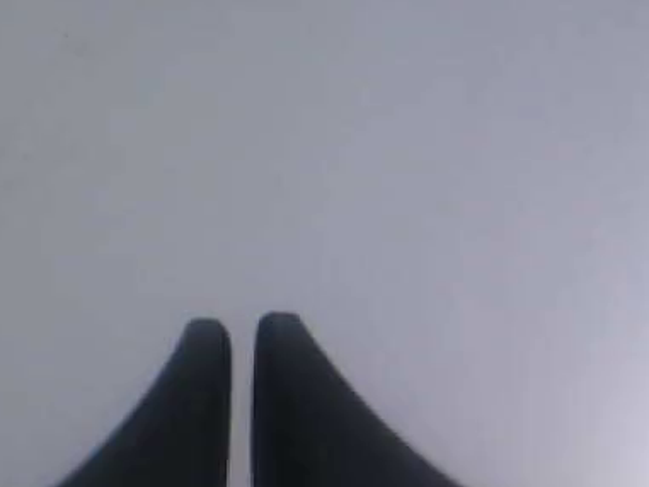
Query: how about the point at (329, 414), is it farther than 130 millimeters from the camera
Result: No
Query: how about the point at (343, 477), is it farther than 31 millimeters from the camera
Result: Yes
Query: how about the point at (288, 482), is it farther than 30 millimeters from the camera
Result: Yes
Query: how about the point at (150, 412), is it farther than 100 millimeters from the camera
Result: No
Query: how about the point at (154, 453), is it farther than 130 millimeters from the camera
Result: No
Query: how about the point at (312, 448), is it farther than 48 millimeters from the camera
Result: Yes
